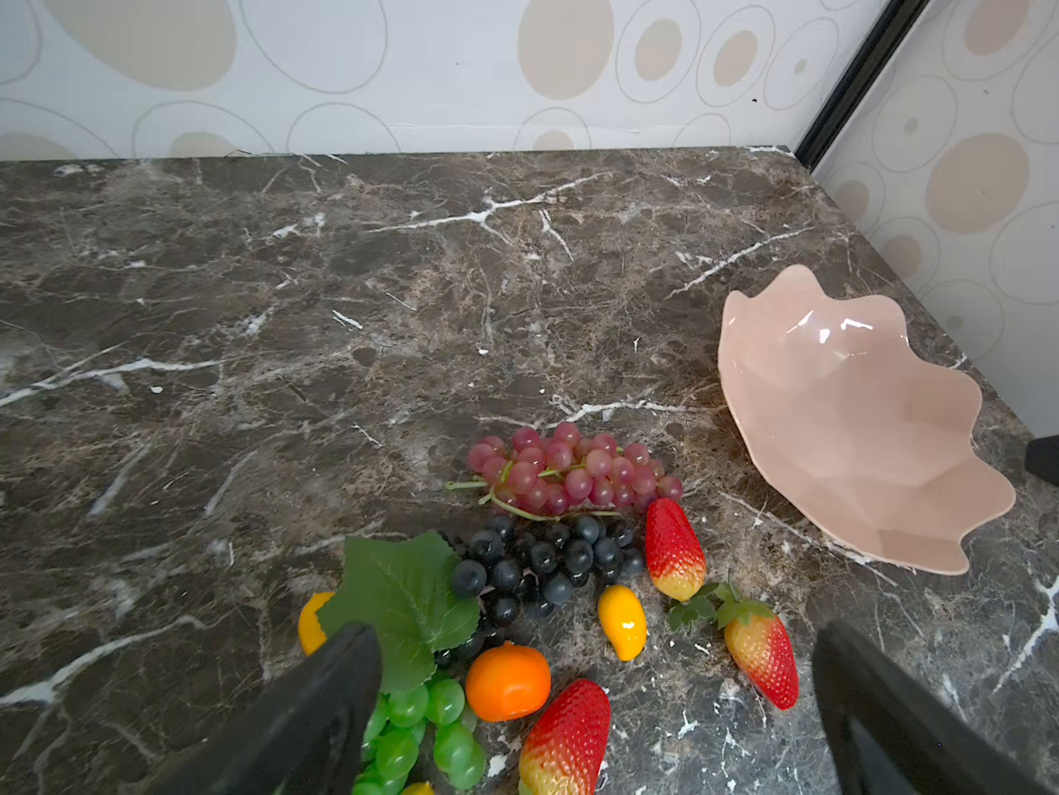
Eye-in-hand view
If the robot turned its wrist camera as little as possible so that the fruit bowl @ <853, 419> just slipped out of view, would it turn right or left?
a: left b: right
a
Mirror this picture across its horizontal midline: is the fruit bowl @ <853, 419> now right or left of centre?
a: left b: right
b
